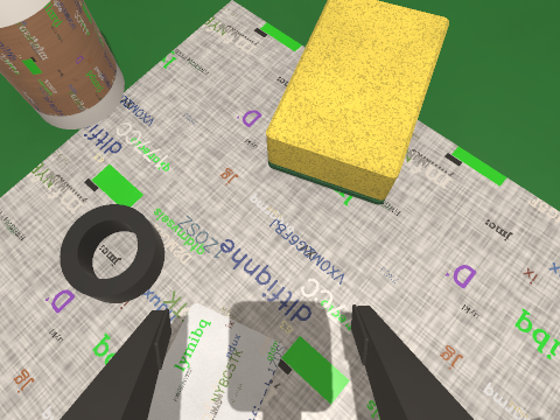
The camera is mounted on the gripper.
1. Quick one: depth of the bottle @ (x=46, y=55)? Roughly is fine.
21 cm.
2. Quick one: depth of the sponge @ (x=356, y=97)? Roughly is fine.
23 cm.
3. Quick one: depth of the card @ (x=215, y=370)? Roughly is fine.
21 cm.
4. Quick one: depth of pixel (x=449, y=89)? Roughly is fine.
28 cm.
5. Quick one: depth of pixel (x=517, y=348)? Roughly is fine.
22 cm.
6. Quick one: depth of pixel (x=39, y=44)? Roughly is fine.
21 cm.
7. 44 cm: is pixel (x=299, y=342) farther than that from the camera?
No.
8. how far between the bottle @ (x=46, y=55) and pixel (x=299, y=342)
Roughly is fine.
20 cm.
